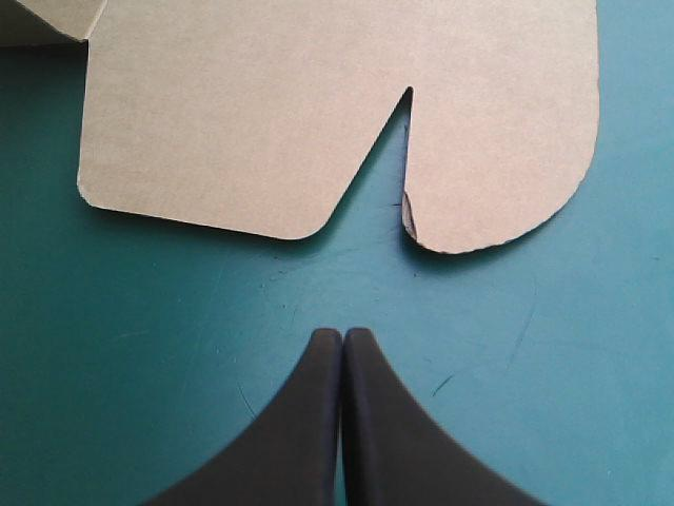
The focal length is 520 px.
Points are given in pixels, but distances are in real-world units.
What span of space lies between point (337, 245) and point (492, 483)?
0.604ft

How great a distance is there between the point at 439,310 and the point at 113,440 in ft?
0.484

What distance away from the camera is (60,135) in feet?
0.908

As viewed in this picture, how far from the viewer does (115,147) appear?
27.0 cm

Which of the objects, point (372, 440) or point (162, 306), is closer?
point (372, 440)

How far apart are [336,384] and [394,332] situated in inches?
5.44

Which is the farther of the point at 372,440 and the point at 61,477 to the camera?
the point at 61,477

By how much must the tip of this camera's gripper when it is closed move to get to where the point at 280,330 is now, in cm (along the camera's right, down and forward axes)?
(-2.6, 1.3, 10.9)

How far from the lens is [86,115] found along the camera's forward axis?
0.279m

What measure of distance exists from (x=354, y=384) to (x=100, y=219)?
0.670 ft

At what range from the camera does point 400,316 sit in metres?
0.231

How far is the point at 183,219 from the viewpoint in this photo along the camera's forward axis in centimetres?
25.3

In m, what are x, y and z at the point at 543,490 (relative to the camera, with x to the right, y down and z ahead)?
(0.080, 0.101, 0.202)

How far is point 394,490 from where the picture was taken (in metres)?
0.062

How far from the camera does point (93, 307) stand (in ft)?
0.782

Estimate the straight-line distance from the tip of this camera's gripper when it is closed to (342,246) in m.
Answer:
0.126

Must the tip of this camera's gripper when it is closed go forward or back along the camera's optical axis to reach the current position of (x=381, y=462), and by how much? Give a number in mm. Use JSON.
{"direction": "back", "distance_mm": 53}

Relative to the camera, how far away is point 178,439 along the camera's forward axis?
0.706ft

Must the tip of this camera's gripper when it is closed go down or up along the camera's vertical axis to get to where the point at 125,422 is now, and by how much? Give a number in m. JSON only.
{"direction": "down", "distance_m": 0.048}

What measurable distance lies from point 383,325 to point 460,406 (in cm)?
4.5

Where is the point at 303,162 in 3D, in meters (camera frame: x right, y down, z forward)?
(-0.016, -0.033, 0.262)

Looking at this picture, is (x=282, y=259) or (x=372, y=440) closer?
(x=372, y=440)

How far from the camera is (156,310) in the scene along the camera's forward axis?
0.237m

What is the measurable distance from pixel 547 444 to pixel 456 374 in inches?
1.67

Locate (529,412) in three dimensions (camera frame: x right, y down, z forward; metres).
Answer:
(0.078, 0.075, 0.213)
